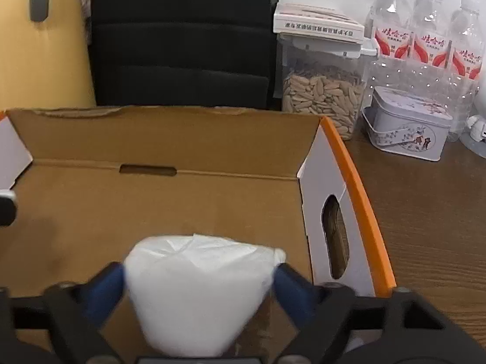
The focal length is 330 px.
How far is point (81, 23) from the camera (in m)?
0.340
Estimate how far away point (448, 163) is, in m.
0.338
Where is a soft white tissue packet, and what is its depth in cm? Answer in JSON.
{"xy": [195, 289], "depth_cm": 12.5}
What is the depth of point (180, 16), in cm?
36.6
